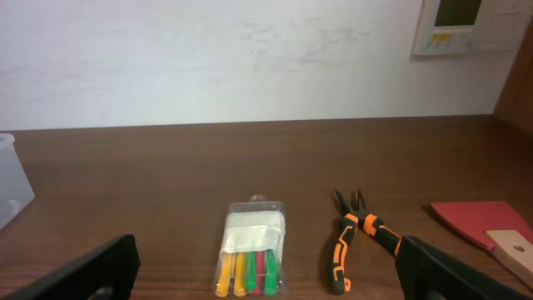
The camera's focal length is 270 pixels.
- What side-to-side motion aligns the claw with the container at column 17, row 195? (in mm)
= 339 to the left
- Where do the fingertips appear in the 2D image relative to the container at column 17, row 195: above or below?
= below
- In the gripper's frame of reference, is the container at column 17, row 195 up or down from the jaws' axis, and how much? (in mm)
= 139 down
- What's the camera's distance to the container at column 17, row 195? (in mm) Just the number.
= 367
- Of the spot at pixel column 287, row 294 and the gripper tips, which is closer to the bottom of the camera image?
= the spot at pixel column 287, row 294
